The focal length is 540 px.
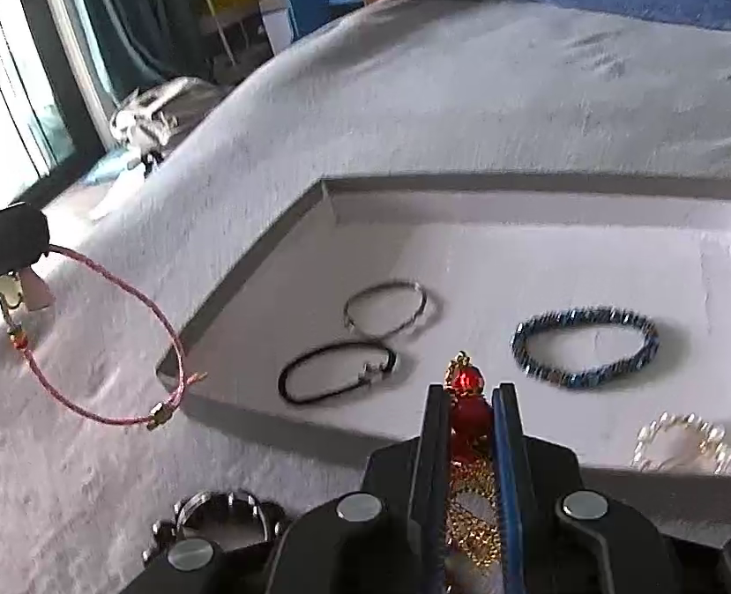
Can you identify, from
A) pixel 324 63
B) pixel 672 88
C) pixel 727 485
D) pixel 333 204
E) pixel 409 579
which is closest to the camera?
pixel 409 579

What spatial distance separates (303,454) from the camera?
0.782 ft

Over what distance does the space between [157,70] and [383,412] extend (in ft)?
6.306

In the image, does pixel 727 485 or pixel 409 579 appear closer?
pixel 409 579

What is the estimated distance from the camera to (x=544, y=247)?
0.303 m

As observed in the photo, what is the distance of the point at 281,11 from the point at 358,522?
2110 mm

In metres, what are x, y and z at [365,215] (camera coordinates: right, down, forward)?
(-0.001, -0.056, 0.374)

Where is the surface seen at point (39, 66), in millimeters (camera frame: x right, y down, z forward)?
(-1293, -834, 1668)

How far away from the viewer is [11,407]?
1.081ft

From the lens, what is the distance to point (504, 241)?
31.7 centimetres

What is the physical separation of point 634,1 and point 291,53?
0.554m

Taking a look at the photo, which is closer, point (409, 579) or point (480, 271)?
point (409, 579)

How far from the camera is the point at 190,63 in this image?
76.34 inches

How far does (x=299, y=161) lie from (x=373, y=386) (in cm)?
29.7

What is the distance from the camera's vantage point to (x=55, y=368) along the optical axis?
0.350 metres

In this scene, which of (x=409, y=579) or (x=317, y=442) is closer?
(x=409, y=579)

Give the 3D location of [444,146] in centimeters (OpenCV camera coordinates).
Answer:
(6.6, -12.8, 44.8)

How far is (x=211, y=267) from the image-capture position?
392mm

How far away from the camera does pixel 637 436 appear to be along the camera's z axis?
196 millimetres

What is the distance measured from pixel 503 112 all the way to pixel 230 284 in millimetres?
310

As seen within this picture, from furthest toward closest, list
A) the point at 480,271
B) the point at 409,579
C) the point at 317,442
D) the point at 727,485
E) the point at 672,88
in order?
the point at 672,88, the point at 480,271, the point at 317,442, the point at 727,485, the point at 409,579

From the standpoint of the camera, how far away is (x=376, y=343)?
282 mm
